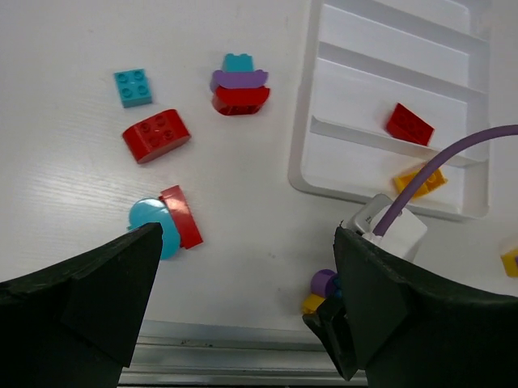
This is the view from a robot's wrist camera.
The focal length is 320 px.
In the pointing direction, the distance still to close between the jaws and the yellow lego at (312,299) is 54mm.
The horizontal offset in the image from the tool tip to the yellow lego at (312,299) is 64mm to the right.
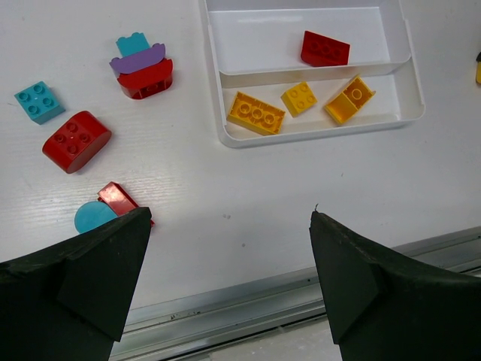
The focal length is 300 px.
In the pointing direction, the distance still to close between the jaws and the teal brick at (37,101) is 176mm.
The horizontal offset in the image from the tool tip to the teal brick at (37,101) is 207mm to the left.
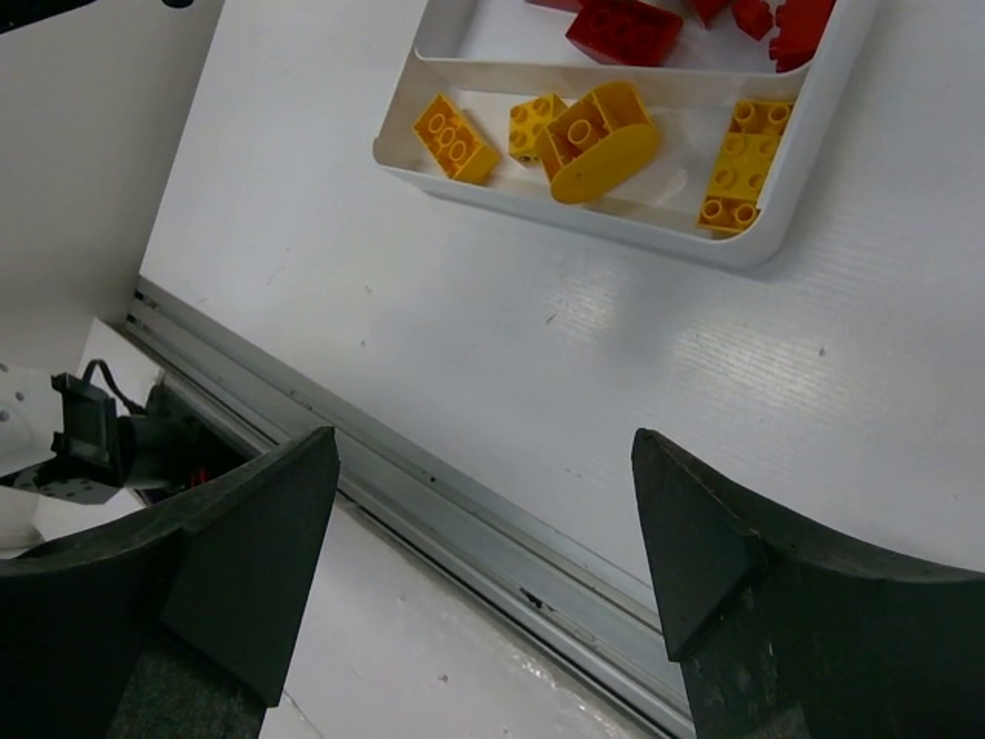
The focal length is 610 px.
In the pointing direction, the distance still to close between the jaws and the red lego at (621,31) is 270mm.
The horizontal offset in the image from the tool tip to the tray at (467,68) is 21mm to the left.
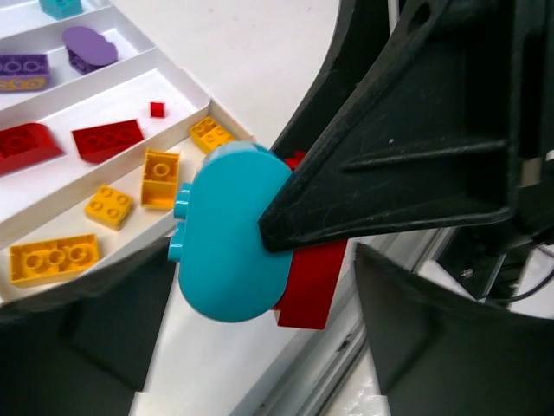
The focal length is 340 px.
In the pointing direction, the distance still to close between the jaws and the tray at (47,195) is 109mm.
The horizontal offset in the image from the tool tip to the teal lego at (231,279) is 9mm to the left.
